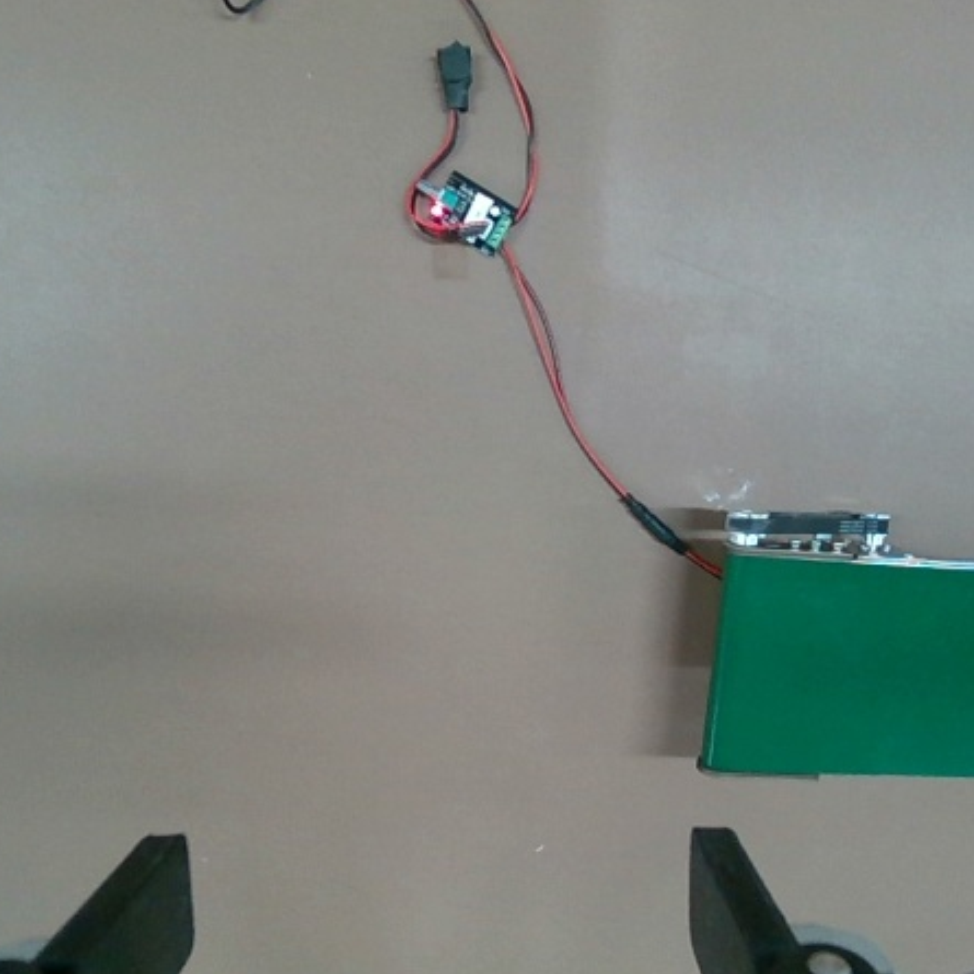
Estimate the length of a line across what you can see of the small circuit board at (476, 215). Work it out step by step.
Actual size ≈ 5.0 cm
Endpoints: (438, 192), (505, 233)
Apparent size = sqrt((505 - 438)^2 + (233 - 192)^2) = 79 px
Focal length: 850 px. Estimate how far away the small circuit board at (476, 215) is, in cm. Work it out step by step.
Depth = focal length * actual size / apparent size = 850 * 5.0 / 79 = 53.8 cm
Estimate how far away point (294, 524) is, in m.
0.589
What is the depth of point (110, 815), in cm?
62.1
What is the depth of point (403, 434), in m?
0.582
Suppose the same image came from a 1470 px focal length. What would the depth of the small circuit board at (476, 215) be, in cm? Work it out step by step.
Depth = focal length * actual size / apparent size = 1470 * 5.0 / 79 = 93.0 cm
